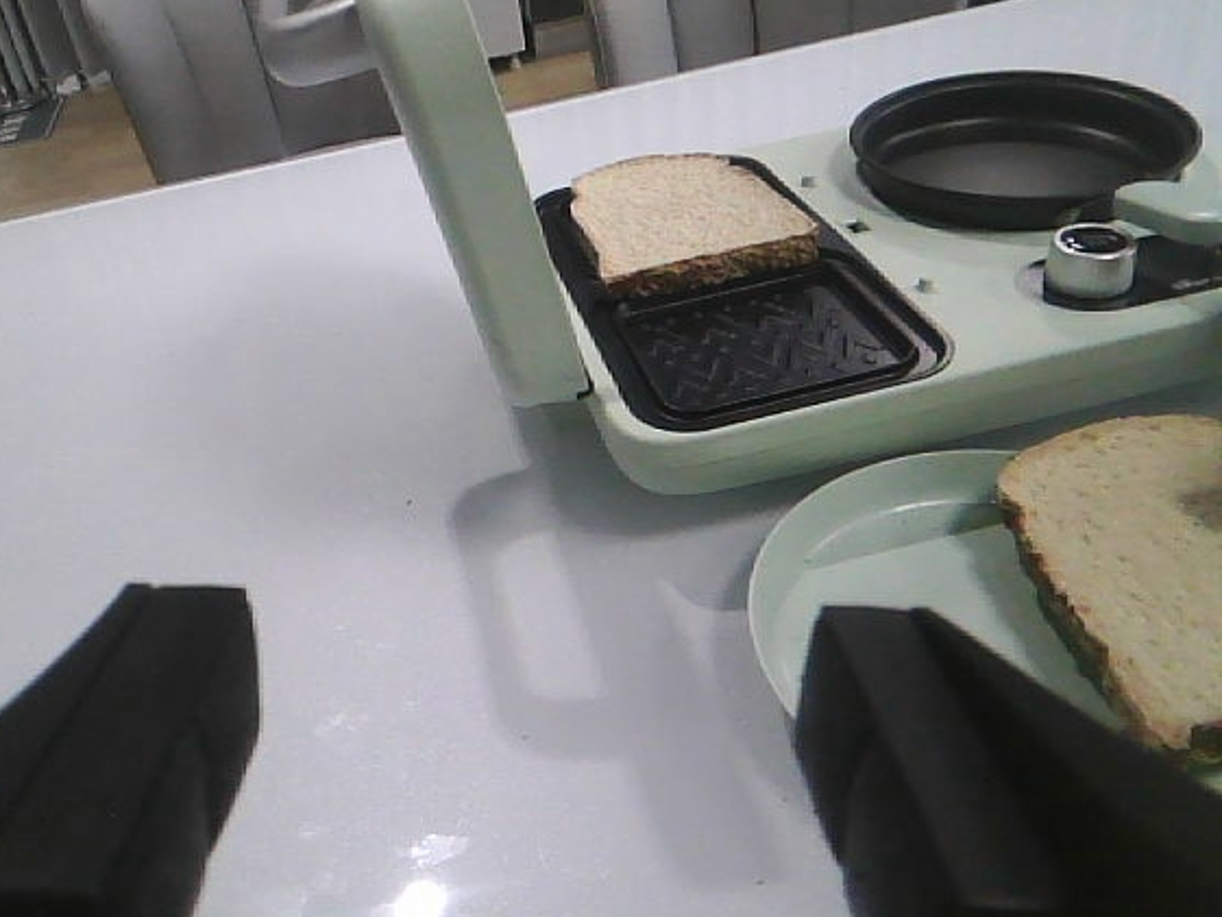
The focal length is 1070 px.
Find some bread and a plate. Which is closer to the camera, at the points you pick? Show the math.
Bread: at (671, 223), depth: about 53.7 cm
Plate: at (905, 532), depth: about 43.3 cm
Comparison: 43.3 < 53.7
Answer: plate
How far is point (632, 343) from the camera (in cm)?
48.1
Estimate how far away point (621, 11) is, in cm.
125.6
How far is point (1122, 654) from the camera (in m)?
0.342
